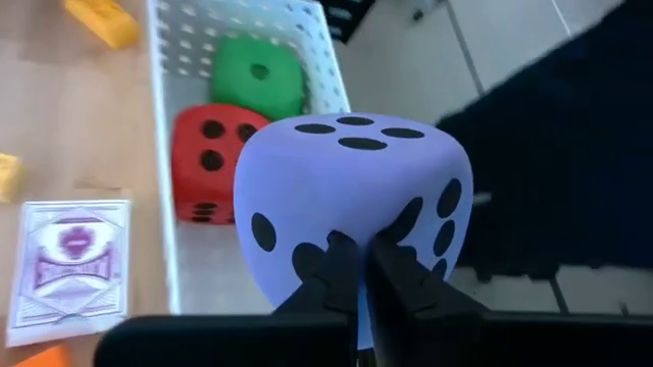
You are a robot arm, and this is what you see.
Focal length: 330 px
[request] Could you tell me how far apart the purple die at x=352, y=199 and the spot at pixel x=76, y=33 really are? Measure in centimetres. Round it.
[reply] 37 centimetres
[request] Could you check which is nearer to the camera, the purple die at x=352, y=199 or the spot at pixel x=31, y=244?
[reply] the purple die at x=352, y=199
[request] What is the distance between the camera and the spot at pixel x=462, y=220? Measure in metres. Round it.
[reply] 0.13 metres
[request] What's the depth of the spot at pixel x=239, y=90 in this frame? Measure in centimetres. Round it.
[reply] 28 centimetres
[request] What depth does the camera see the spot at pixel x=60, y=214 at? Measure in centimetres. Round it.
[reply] 24 centimetres
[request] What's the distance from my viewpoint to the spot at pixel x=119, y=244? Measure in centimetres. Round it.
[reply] 25 centimetres
